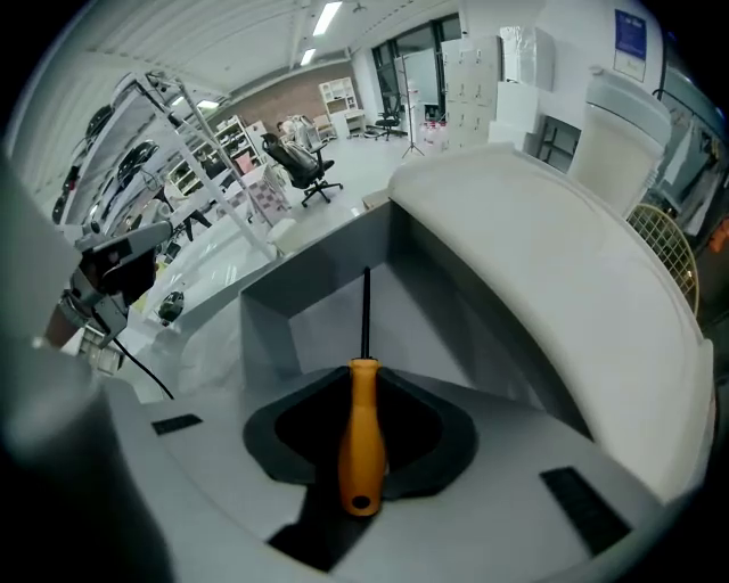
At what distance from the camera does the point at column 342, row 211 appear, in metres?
2.039 m
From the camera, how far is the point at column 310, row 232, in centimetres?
193.3 cm
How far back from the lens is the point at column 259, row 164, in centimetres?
417.6 cm
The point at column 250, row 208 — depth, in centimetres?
134.5 cm
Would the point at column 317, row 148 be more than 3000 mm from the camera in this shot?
no
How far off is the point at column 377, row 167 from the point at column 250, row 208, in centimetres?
219.8 cm
